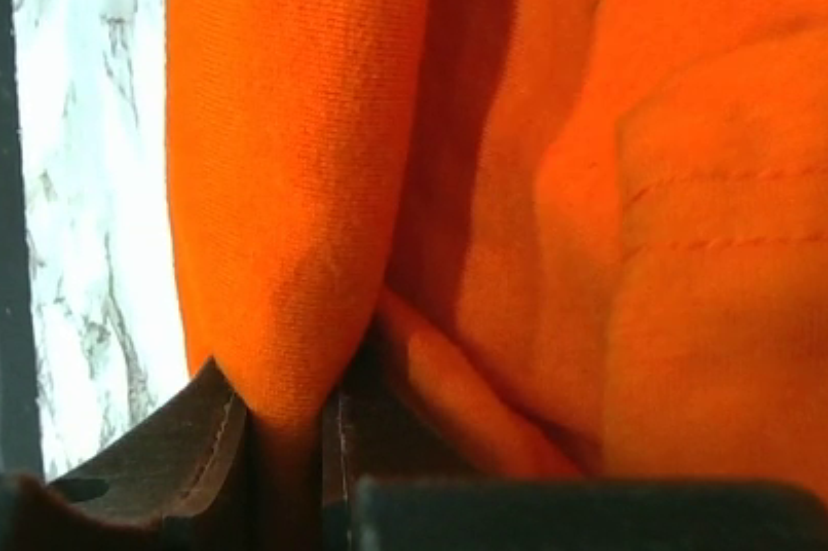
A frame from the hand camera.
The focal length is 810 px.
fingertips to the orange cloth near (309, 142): 5.9 centimetres
